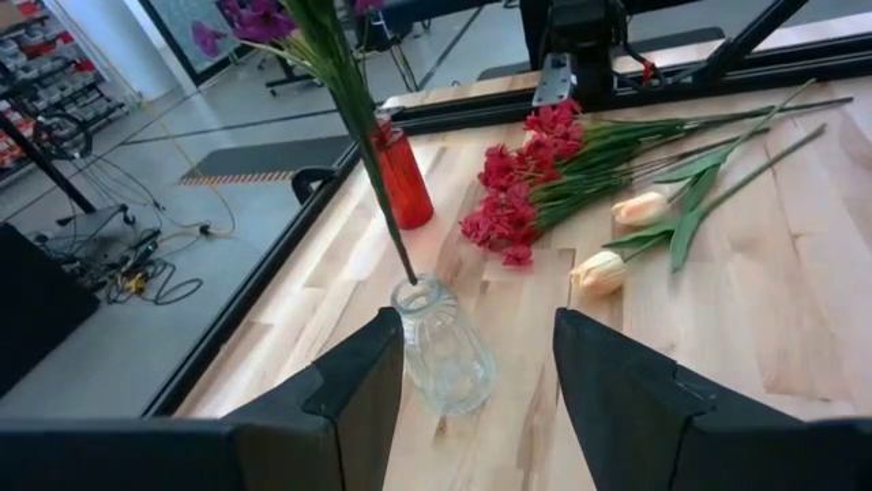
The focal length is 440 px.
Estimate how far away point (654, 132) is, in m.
0.515
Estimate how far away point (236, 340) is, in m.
0.483
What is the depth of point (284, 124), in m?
3.488
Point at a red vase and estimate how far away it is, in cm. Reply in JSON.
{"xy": [398, 164], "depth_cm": 49.8}
